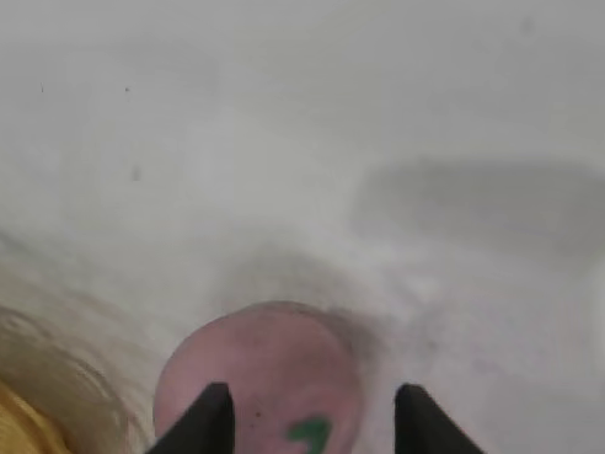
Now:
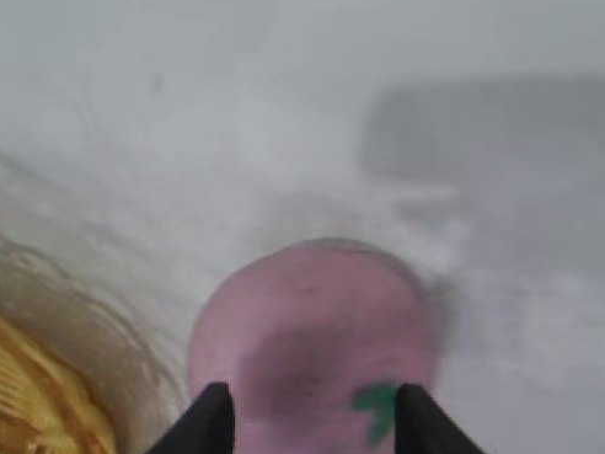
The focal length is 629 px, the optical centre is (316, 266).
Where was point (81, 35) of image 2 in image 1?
[72, 133]
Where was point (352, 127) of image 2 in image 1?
[295, 210]
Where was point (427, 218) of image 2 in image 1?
[356, 284]
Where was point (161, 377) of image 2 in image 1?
[130, 424]
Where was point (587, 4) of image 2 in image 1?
[473, 120]
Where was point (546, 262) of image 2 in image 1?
[451, 320]
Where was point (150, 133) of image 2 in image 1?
[128, 214]
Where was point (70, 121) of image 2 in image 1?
[59, 203]
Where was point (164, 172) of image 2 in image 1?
[138, 246]
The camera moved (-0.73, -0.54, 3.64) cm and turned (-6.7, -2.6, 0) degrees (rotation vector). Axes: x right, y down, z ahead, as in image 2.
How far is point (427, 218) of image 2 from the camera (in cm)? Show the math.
Same point in image 1: (356, 284)
Lens distortion: small
Without the rotation = (356, 284) rotated by (6.7, 2.6, 0) degrees = (385, 210)
Disparity in x = 385 - 427 = -42 px
Pixels from centre = 385 - 316 = 69 px
Depth = (focal length · move right - pixels from centre · move ahead) / disparity = (629 · (-0.73) - 69 · 3.64) / (-42) = (-459.17 - 251.16) / (-42) = -710.33 / (-42) = 16.9 cm
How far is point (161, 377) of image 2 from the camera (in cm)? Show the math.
Same point in image 1: (130, 424)
Lens distortion: small
Without the rotation = (130, 424) rotated by (6.7, 2.6, 0) degrees = (164, 346)
Disparity in y = 346 - 377 = -31 px
Pixels from centre = 346 - 266 = 80 px
Depth = (focal length · move down - pixels from centre · move ahead) / disparity = (629 · (-0.54) - 80 · 3.64) / (-31) = (-339.66 - 291.2) / (-31) = -630.86 / (-31) = 20.4 cm
